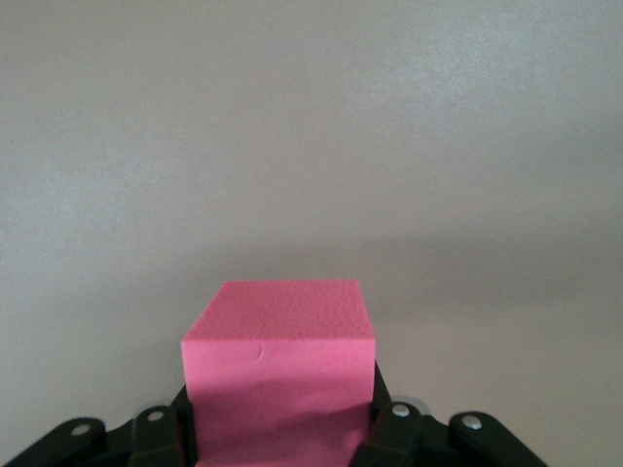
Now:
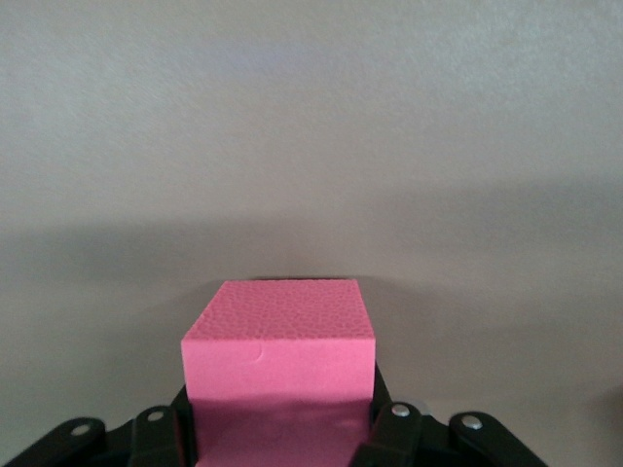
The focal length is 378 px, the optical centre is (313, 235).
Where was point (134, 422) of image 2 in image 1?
on the gripper
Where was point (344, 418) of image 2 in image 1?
moved
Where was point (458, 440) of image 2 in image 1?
on the gripper
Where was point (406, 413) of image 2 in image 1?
on the gripper
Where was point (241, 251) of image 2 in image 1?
hidden
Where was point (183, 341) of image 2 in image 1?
moved
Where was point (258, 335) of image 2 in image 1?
moved
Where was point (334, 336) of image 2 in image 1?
moved
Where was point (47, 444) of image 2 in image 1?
on the gripper
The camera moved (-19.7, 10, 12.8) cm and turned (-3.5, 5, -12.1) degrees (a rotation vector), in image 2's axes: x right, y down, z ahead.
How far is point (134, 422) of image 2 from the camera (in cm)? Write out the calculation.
In image 1: it moves with the camera, so can't triangulate
Depth by eye ≈ 10.9 cm
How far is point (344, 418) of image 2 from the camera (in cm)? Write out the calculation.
In image 1: it moved, so can't triangulate
Depth by eye ≈ 12.1 cm
